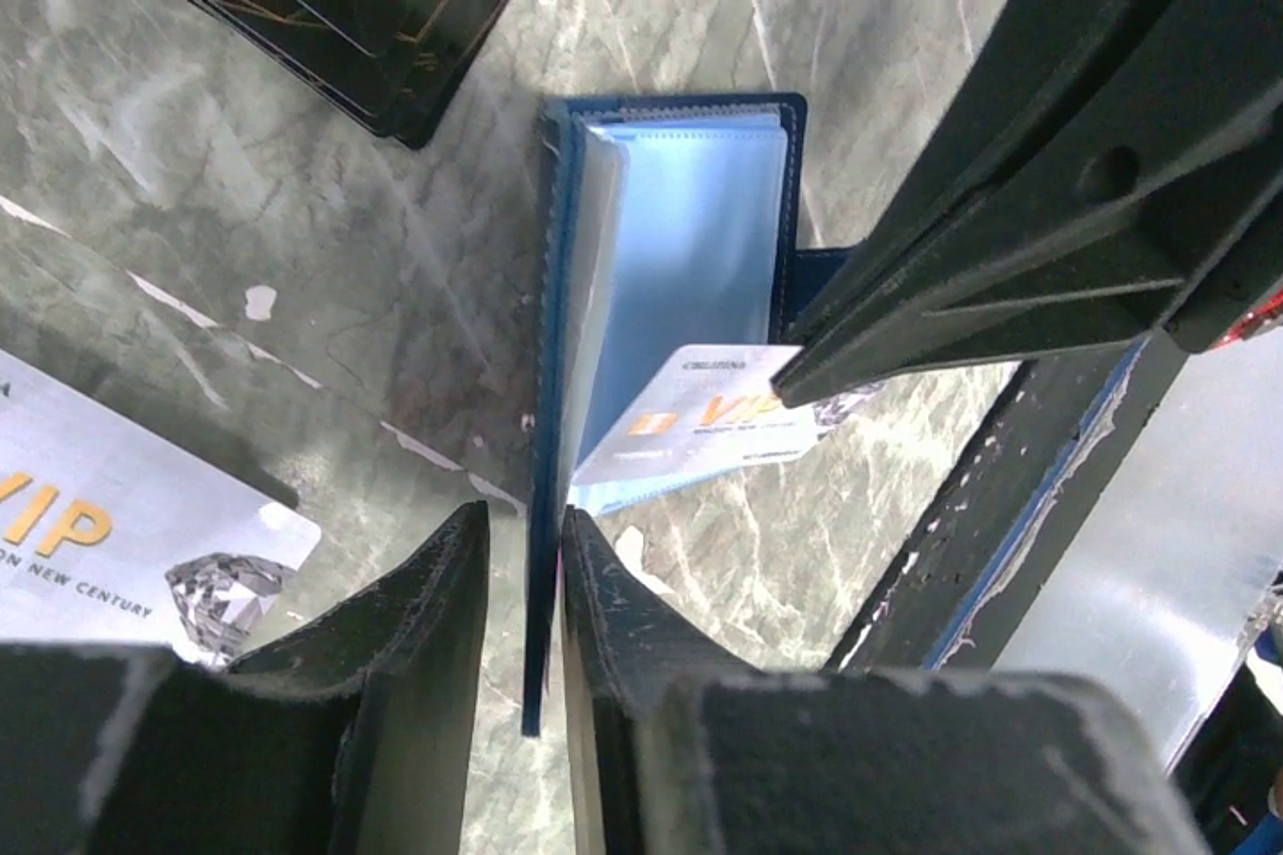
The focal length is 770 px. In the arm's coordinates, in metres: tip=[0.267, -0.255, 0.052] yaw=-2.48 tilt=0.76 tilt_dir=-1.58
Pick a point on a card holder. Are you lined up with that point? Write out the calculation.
Card holder: pixel (681, 284)
Where the gripper would land if lowered vertically: (438, 455)
Offset right in the picture ~ 0.062 m
Offset up in the picture ~ 0.038 m
Picture right, in the arm's axes = (cos(yaw), sin(yaw)) = (cos(-2.48), sin(-2.48)) = (-0.789, -0.614)
Picture up, in the arm's axes = (-sin(yaw), cos(yaw)) = (0.614, -0.789)
Move = offset right * picture right + offset up * picture up = 0.062 * (-0.789, -0.614) + 0.038 * (0.614, -0.789) = (-0.026, -0.068) m
Target = tip + move = (0.267, -0.255) + (-0.026, -0.068) = (0.241, -0.323) m
Distance to move = sqrt((-0.026)**2 + (-0.068)**2) = 0.073 m
Lined up (within 0.02 m)? 0.073 >= 0.02, so no
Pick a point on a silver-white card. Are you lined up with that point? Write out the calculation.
Silver-white card: pixel (15, 521)
Where the gripper would land if lowered vertically: (438, 455)
Offset right in the picture ~ -0.084 m
Offset up in the picture ~ 0.005 m (measured parallel to the ground, though from here the point appears below the landing spot)
Picture right, in the arm's axes = (cos(yaw), sin(yaw)) = (cos(-2.48), sin(-2.48)) = (-0.789, -0.614)
Picture up, in the arm's axes = (-sin(yaw), cos(yaw)) = (0.614, -0.789)
Move = offset right * picture right + offset up * picture up = -0.084 * (-0.789, -0.614) + 0.005 * (0.614, -0.789) = (0.069, 0.048) m
Target = tip + move = (0.267, -0.255) + (0.069, 0.048) = (0.336, -0.207) m
Distance to move = sqrt(0.069**2 + 0.048**2) = 0.084 m
Lined up (within 0.02 m)? 0.084 >= 0.02, so no
